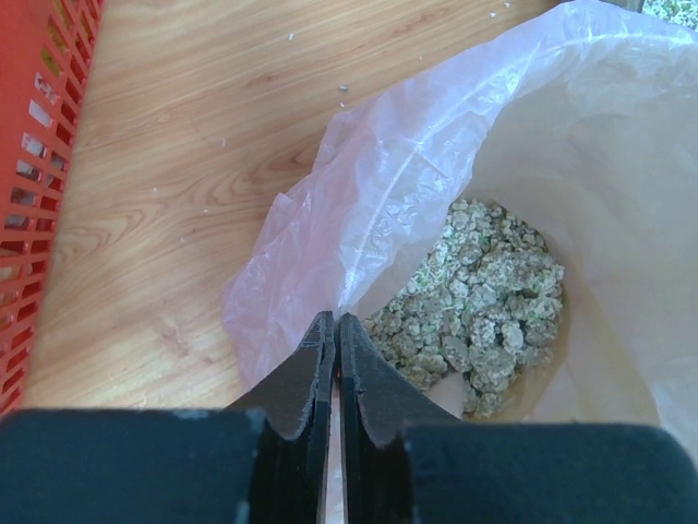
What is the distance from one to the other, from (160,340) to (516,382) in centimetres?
27.6

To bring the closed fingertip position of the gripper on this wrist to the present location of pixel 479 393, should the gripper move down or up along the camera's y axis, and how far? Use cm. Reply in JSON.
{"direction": "down", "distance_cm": 8.4}

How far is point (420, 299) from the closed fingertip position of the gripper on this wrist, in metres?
0.234

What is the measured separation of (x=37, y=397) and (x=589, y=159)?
410 mm

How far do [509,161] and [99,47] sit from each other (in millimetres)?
308

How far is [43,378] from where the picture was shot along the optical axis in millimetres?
347

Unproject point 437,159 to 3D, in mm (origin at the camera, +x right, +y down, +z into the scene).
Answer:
(27, -31, 144)

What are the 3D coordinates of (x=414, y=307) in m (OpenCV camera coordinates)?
(0.052, 0.036, 0.372)

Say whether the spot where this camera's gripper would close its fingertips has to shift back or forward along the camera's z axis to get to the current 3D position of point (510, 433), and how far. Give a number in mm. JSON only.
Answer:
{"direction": "back", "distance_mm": 116}

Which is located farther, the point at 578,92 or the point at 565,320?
the point at 565,320

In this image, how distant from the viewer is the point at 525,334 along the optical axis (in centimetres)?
36.0

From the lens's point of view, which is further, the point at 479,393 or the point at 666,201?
the point at 479,393

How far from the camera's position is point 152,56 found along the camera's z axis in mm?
357

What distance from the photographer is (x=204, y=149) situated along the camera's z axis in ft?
1.206

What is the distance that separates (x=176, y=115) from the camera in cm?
36.2

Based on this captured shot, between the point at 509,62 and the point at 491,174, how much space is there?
0.187 m

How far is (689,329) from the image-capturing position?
25.7 centimetres

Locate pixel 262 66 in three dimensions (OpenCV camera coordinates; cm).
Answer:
(-6.9, -15.6, 37.5)

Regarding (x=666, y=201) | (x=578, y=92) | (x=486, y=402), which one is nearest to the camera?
(x=578, y=92)

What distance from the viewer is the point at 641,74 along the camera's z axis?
0.598 ft

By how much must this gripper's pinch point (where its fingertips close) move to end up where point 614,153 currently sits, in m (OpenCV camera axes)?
(0.142, -0.075, 0.098)

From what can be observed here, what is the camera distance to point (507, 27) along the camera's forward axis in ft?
1.382

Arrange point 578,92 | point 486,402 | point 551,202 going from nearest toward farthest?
point 578,92 < point 551,202 < point 486,402

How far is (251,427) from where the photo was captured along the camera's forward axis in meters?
0.033

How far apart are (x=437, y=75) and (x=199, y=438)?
0.145m

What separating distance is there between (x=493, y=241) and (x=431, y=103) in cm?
25.2
